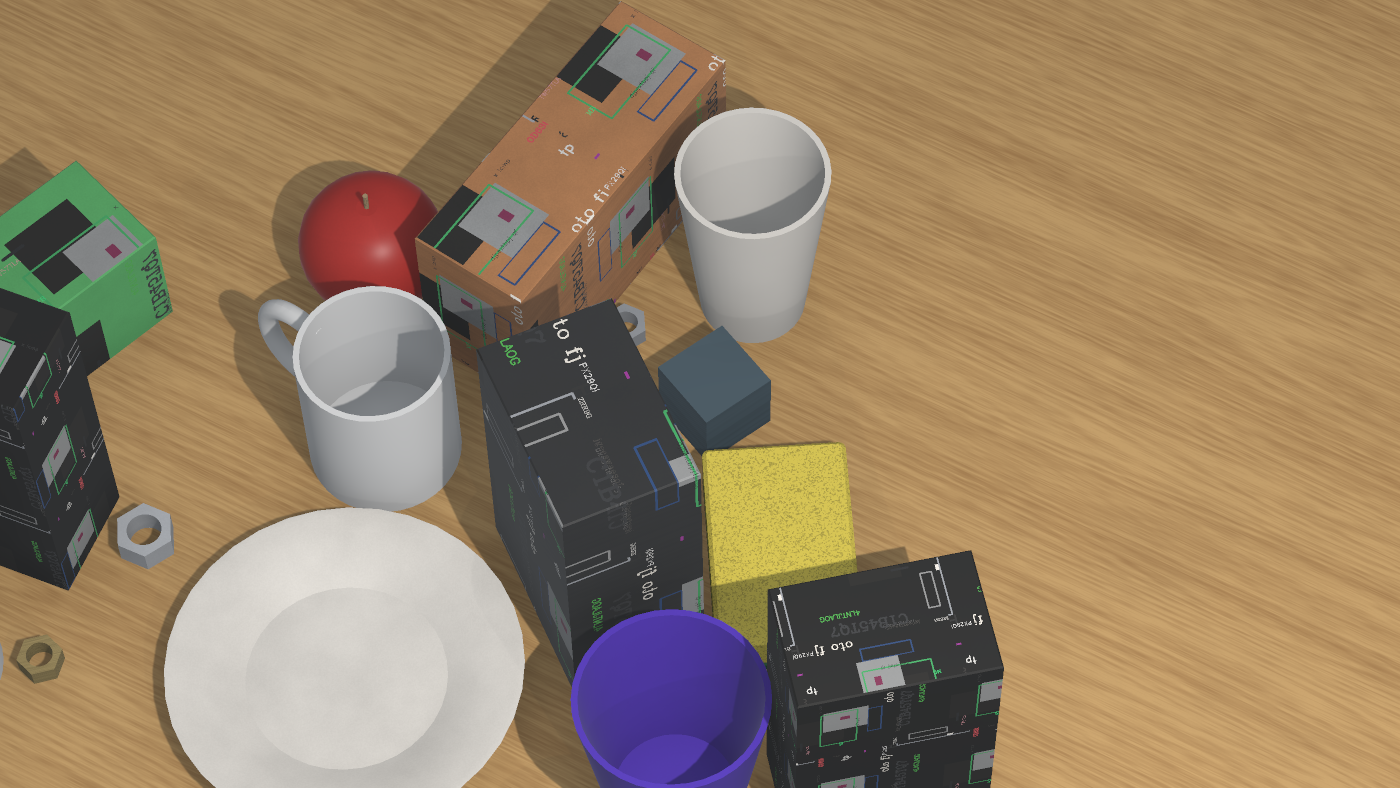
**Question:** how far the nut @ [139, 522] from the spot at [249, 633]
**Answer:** Roughly 0.08 m in a straight line.

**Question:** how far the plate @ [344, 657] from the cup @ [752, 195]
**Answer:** Roughly 0.31 m in a straight line.

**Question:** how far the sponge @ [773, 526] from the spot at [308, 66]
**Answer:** Roughly 0.38 m in a straight line.

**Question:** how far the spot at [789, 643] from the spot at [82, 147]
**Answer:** Roughly 0.54 m in a straight line.

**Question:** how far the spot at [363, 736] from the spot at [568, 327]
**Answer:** Roughly 0.23 m in a straight line.

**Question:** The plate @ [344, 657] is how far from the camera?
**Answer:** About 2.00 m.

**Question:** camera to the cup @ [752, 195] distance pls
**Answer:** 2.07 m from the camera.

